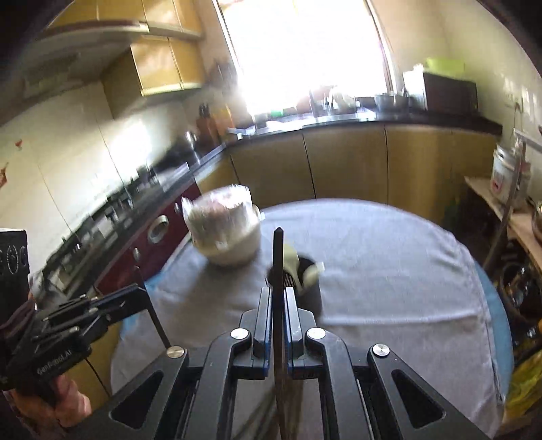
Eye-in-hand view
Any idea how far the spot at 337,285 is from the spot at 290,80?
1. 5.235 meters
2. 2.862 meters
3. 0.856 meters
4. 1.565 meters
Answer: 4
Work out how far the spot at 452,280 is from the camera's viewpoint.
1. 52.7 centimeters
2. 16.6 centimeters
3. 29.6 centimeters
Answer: 3
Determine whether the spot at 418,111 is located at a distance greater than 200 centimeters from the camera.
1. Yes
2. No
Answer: 2
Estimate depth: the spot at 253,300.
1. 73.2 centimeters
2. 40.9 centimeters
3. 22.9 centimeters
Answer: 2
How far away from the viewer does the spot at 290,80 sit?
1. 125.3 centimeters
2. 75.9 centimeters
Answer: 1
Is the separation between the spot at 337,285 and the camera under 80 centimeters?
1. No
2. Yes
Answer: 2
